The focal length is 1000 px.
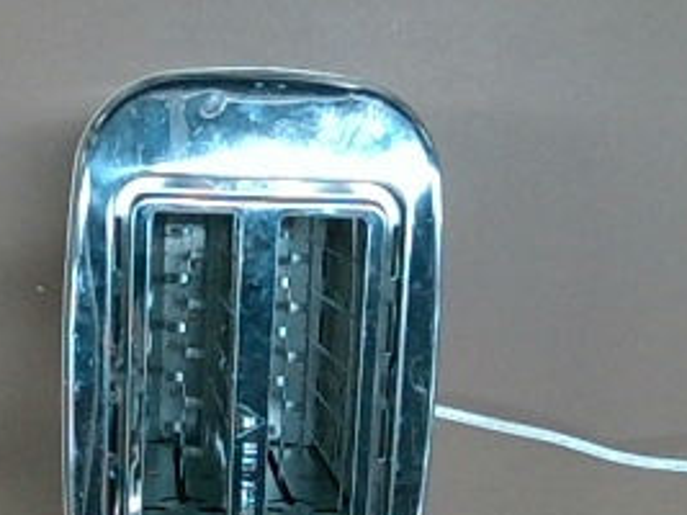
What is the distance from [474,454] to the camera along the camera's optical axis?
2.023ft

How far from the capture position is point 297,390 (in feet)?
1.778

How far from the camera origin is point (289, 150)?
402 mm

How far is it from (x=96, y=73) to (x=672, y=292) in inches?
14.35

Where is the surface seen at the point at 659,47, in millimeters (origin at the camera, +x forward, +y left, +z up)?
(616, -180, 120)

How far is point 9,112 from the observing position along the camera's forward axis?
0.547 meters

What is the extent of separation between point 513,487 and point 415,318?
0.244 m

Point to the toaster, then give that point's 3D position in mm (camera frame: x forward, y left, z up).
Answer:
[250,397], at (420, 40, -60)

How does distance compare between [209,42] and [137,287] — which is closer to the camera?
[137,287]

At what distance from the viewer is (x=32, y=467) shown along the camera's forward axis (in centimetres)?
56.6

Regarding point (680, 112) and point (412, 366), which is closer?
point (412, 366)

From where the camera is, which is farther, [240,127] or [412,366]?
[412,366]

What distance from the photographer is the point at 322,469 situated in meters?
0.521

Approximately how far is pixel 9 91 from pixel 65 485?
9.80 inches

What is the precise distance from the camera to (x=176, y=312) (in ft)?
1.680

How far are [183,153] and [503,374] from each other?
11.60 inches

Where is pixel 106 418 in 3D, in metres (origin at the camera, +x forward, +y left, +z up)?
(0.398, 0.097, -0.066)

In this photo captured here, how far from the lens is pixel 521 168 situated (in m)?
0.606
